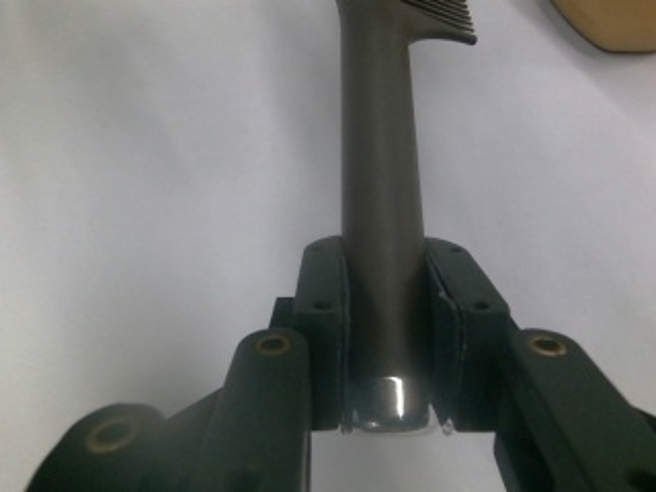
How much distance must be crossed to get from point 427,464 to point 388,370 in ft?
0.258

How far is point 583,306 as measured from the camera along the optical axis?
0.158 metres

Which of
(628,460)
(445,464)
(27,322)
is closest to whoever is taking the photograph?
(628,460)

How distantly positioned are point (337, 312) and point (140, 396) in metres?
0.106

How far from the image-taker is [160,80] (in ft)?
0.672

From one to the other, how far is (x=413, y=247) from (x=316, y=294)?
0.074ft

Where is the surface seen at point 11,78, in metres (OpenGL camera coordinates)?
(-0.144, 0.076, -0.206)

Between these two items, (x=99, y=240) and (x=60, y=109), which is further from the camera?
(x=60, y=109)

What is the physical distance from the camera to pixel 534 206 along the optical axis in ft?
0.576

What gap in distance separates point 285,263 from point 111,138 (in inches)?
3.77

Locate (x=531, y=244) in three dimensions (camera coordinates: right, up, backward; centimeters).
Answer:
(7.9, 0.0, -16.9)

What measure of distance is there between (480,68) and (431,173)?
0.212 ft

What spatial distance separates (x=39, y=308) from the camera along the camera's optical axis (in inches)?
6.34

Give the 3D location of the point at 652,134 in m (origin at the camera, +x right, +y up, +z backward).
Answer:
(0.143, 0.049, -0.189)

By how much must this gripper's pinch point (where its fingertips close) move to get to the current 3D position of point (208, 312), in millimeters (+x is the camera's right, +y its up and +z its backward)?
(-55, -17, -48)

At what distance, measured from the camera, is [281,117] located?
0.640ft

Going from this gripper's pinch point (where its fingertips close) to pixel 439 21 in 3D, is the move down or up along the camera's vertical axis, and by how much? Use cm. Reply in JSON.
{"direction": "up", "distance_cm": 8.4}

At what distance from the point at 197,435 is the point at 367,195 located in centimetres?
5.1

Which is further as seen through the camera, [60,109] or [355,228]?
[60,109]

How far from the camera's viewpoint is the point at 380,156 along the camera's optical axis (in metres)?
0.089

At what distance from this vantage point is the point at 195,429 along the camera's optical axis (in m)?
0.062

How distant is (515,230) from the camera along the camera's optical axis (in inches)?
6.75

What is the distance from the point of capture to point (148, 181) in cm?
18.3

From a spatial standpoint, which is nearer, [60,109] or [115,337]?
[115,337]

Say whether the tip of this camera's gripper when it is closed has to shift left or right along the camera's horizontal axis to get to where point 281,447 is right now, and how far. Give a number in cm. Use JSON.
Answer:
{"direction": "left", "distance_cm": 1.8}

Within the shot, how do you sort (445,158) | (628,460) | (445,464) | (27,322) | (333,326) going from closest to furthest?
(628,460), (333,326), (445,464), (27,322), (445,158)

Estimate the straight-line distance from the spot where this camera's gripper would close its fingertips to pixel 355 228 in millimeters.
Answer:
27
